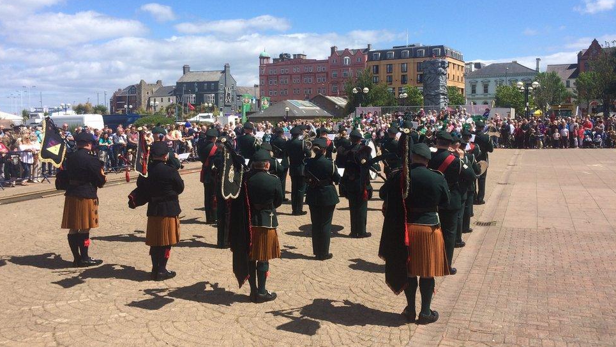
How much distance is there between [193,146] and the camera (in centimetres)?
2696

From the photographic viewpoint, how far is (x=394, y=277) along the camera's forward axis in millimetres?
5899

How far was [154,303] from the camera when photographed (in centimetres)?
666

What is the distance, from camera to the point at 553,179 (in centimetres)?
1831

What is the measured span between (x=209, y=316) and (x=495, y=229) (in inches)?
272

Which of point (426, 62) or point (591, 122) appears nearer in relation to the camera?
point (591, 122)

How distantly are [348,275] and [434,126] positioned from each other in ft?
58.8

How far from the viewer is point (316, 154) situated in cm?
920

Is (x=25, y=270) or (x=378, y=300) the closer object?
(x=378, y=300)

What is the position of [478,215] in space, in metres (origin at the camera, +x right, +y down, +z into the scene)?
(4.02, 0.99, 12.51)

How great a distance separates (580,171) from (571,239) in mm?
12056

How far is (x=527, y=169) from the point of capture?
72.1ft

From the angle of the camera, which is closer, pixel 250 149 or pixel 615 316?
pixel 615 316

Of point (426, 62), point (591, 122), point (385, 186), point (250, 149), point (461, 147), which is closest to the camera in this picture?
point (385, 186)

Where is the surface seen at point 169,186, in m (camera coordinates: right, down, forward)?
(-1.95, 0.19, 7.45)

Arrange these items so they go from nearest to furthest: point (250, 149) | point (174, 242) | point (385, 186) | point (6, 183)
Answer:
point (385, 186) < point (174, 242) < point (250, 149) < point (6, 183)

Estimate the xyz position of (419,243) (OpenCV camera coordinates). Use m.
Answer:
(1.22, 0.76, 5.82)

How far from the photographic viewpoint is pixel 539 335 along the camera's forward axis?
18.4 feet

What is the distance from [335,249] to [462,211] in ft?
7.58

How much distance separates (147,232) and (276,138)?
20.5ft

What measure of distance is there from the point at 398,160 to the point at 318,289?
2.52 metres

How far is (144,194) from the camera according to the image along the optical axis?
24.8ft

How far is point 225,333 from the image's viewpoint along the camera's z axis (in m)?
5.76
